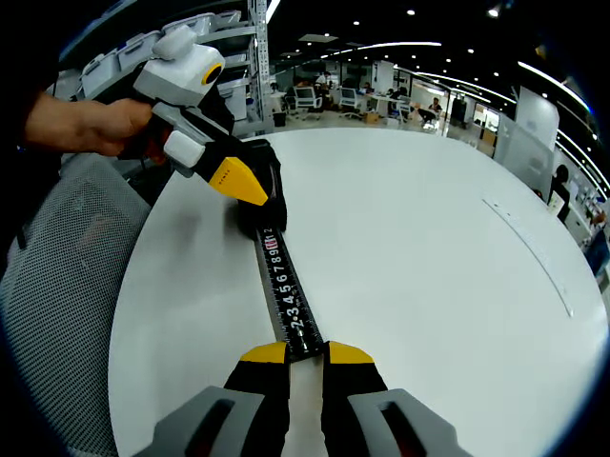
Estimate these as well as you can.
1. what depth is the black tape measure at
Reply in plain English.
About 11.7 centimetres.
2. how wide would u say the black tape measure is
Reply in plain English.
About 2.5 centimetres across.
